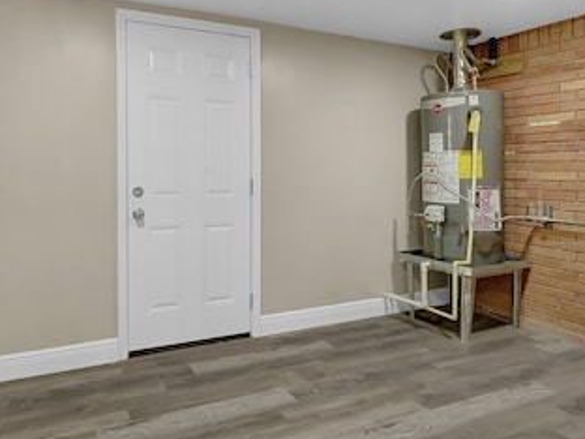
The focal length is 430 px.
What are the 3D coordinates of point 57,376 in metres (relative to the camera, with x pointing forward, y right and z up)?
(2.58, -1.44, -0.93)

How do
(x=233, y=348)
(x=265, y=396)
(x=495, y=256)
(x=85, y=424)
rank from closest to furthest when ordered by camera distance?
(x=85, y=424) → (x=265, y=396) → (x=233, y=348) → (x=495, y=256)

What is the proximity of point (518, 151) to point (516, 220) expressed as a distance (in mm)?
567

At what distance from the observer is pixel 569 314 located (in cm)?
363

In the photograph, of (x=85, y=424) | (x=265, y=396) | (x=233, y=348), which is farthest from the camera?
(x=233, y=348)

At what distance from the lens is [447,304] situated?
4308 mm

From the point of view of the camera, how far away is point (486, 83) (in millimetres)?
3931

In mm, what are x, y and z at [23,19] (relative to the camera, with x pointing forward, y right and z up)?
(2255, -1605, 1188)

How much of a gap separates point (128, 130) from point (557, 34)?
325cm

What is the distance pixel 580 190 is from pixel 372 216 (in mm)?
1461

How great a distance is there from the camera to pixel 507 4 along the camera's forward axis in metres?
3.00

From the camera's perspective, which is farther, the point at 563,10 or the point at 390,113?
the point at 390,113

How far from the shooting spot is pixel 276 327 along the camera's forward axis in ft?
11.3

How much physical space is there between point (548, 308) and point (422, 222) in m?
1.08

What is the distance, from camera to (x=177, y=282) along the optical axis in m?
3.02

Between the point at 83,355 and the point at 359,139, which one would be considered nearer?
the point at 83,355

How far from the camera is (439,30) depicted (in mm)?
3488

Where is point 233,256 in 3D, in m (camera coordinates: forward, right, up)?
(3.22, -0.46, -0.24)

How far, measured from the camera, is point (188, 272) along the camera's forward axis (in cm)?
305

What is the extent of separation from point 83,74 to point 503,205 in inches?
135

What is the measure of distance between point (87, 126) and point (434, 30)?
274 centimetres

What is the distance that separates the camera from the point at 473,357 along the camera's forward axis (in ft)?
10.7

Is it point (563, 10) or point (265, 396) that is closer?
point (265, 396)
